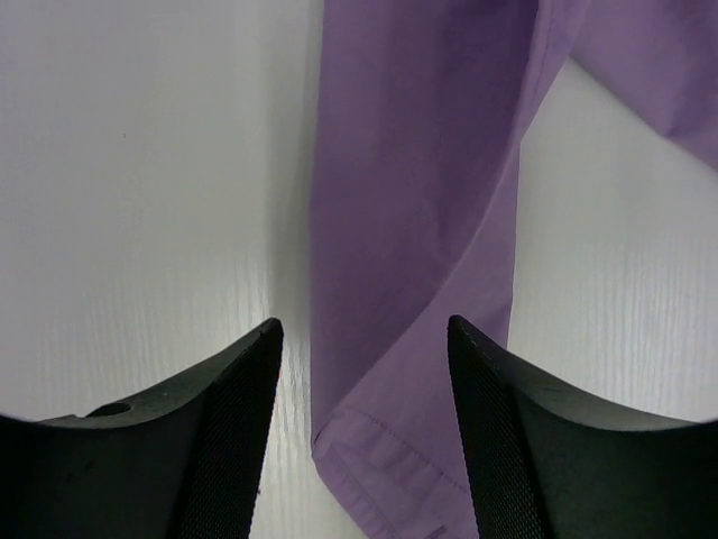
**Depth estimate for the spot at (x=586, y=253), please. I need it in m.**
Around 0.210 meters.

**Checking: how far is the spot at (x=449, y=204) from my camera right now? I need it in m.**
Around 0.203 meters.

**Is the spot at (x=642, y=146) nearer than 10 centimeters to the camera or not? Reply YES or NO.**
NO.

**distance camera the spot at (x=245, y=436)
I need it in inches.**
Around 4.1 inches.

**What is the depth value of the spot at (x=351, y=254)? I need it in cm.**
Around 20.3 centimeters.

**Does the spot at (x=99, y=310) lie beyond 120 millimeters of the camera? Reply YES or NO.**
YES.

